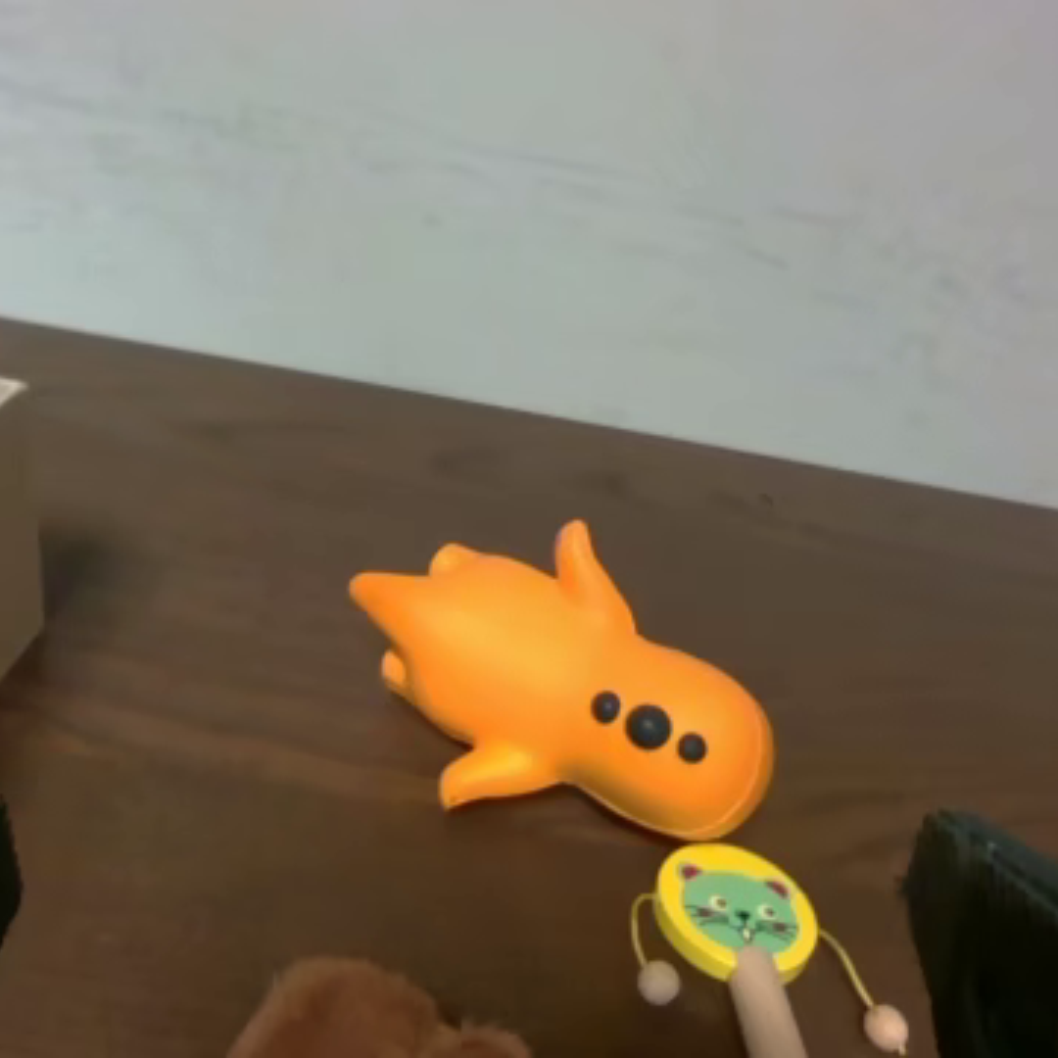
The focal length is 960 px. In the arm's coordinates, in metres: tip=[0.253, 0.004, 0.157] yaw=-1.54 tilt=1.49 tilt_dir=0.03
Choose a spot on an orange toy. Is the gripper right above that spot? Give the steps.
Orange toy: pixel (568, 692)
Spot straight below the gripper: below the image
Offset right in the image ≈ 0.047 m
Offset up in the image ≈ 0.178 m
Image right, in the arm's axes = (cos(yaw), sin(yaw)) = (cos(-1.54), sin(-1.54)) = (0.031, -1.000)
Image up, in the arm's axes = (-sin(yaw), cos(yaw)) = (1.000, 0.031)
Move = offset right × image right + offset up × image up = 0.047 × (0.031, -1.000) + 0.178 × (1.000, 0.031) = (0.179, -0.041) m
Target = tip + move = (0.253, 0.004) + (0.179, -0.041) = (0.432, -0.037) m
Length of the move = √(0.179² + (-0.041)²) = 0.184 m
Lined up (within 0.02 m)? 0.184 ≥ 0.02, so no
